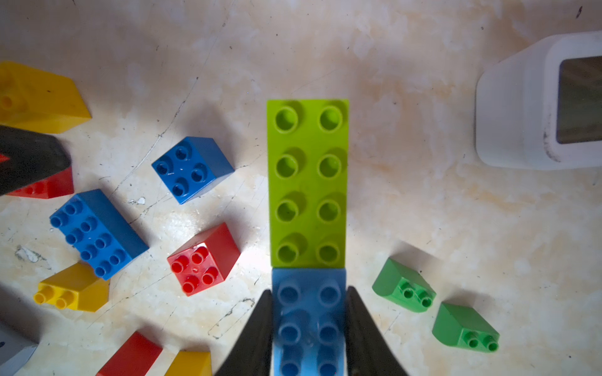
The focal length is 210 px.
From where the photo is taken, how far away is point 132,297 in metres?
0.198

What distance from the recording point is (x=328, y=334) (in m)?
0.086

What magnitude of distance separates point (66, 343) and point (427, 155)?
37.6 centimetres

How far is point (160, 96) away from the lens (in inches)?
6.69

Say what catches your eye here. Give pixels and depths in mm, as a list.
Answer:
- light blue brick (307,312): 85 mm
- tabletop (423,211): 184 mm
- lime brick (307,182): 81 mm
- red square brick (201,258): 150 mm

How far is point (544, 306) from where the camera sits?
7.79 inches

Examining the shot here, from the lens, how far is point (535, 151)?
13.0 centimetres

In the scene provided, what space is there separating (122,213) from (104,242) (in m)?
0.028

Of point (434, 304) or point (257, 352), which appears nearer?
point (257, 352)

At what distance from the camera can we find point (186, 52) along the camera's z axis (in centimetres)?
16.5

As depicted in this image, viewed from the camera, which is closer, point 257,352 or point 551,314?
point 257,352

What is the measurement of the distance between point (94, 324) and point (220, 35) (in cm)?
27.3

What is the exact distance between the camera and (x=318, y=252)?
0.083 m

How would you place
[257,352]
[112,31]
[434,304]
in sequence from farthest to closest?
1. [434,304]
2. [112,31]
3. [257,352]

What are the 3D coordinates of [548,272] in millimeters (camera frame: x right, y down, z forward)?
(225, 75, 192)

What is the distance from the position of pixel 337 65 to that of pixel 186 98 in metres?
0.123

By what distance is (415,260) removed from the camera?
0.191 metres

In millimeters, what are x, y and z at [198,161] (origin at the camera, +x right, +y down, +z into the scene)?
(-70, -14, 140)
